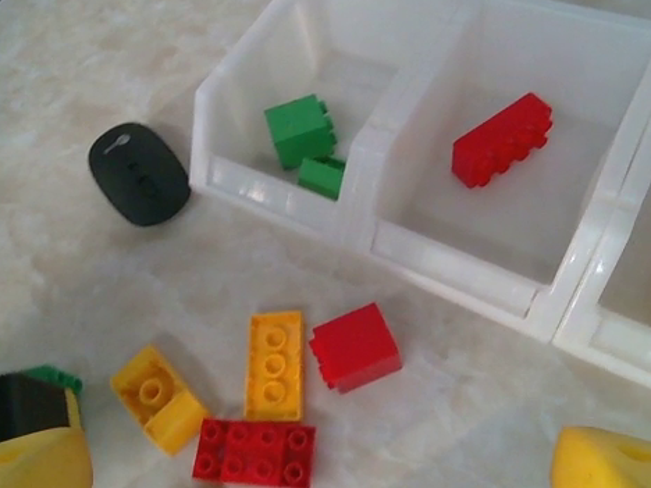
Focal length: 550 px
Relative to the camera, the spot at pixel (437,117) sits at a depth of 14 inches.
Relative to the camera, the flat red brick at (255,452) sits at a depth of 11 inches.
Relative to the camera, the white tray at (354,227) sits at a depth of 12 inches.
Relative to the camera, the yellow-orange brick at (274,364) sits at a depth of 13 inches.
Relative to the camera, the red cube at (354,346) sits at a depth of 11 inches.
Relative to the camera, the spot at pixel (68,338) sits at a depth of 14 inches.
